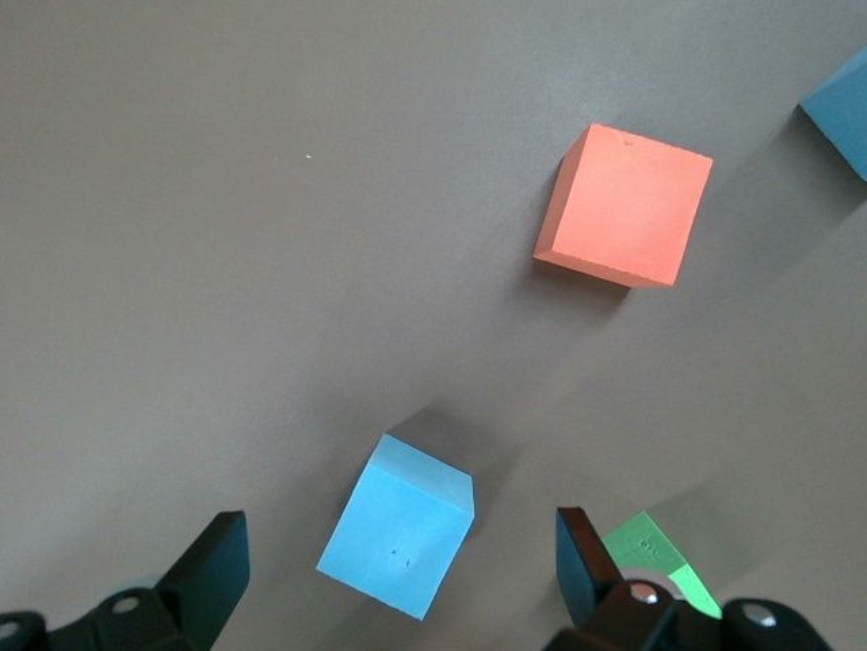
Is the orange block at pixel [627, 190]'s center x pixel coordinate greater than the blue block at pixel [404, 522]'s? yes
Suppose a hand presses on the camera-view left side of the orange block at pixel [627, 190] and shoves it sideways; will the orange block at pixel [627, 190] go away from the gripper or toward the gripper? away from the gripper
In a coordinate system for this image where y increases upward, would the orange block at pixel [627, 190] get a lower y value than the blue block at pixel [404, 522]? no
